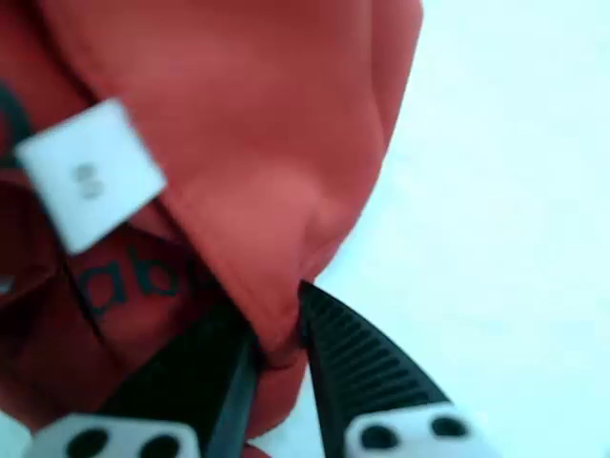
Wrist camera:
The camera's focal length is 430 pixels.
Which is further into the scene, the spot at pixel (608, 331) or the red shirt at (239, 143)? the spot at pixel (608, 331)
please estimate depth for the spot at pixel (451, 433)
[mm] roughly 78 millimetres
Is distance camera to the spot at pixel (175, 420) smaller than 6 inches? yes
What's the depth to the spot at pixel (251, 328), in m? roughly 0.109 metres
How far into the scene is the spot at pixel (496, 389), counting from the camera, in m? roughly 0.153 metres
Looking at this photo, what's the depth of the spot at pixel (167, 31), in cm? roughly 9.4 centimetres
